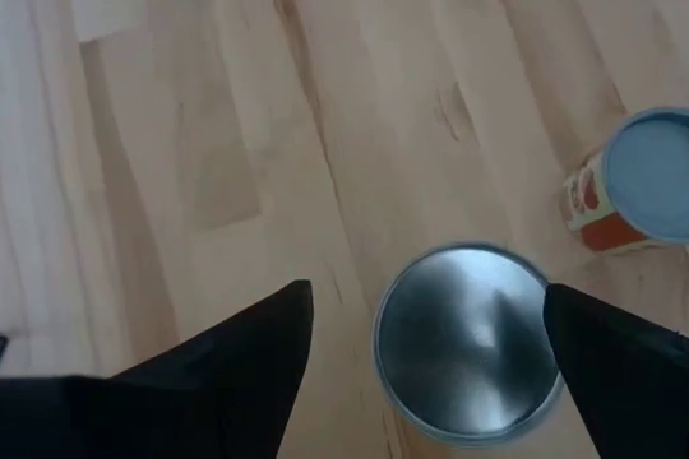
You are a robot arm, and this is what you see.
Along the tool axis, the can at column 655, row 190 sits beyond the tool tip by 92 millimetres.
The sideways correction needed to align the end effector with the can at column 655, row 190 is 109 millimetres right.
